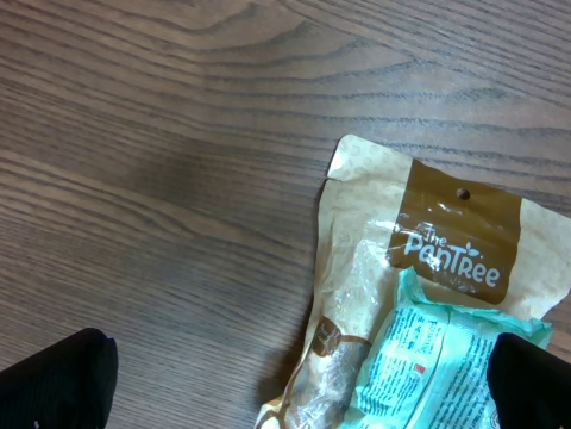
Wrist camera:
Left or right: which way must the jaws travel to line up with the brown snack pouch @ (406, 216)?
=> Right
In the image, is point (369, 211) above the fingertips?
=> Yes
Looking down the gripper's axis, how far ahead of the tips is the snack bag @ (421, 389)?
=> 2.7 inches
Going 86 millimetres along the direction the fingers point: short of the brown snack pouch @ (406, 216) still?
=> Yes
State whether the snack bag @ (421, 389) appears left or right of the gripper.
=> Right
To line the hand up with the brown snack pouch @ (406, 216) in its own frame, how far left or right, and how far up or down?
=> 2.4 inches right, then 0.8 inches down
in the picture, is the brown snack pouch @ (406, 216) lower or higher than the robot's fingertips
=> Higher
